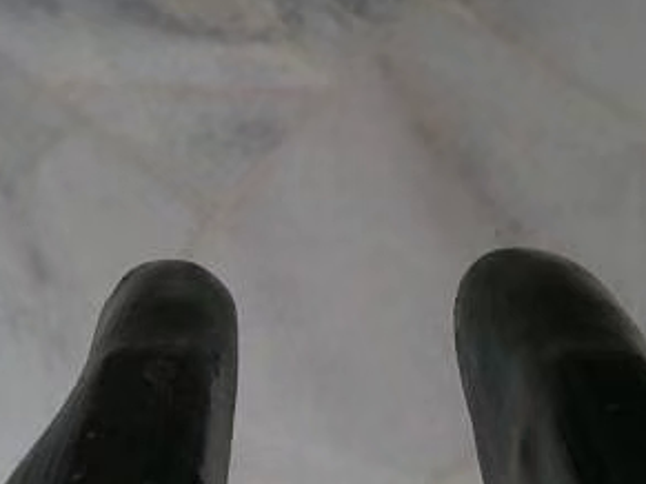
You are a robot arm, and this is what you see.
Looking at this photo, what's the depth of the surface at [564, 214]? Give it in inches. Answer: 26.5 inches from the camera.
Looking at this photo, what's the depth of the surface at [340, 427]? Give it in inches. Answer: 26.1 inches from the camera.
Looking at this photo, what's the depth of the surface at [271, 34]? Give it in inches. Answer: 29.5 inches from the camera.
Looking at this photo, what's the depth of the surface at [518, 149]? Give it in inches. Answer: 27.1 inches from the camera.
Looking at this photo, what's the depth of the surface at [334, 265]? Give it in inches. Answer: 27.2 inches from the camera.
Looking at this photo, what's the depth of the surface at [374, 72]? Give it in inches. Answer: 28.5 inches from the camera.
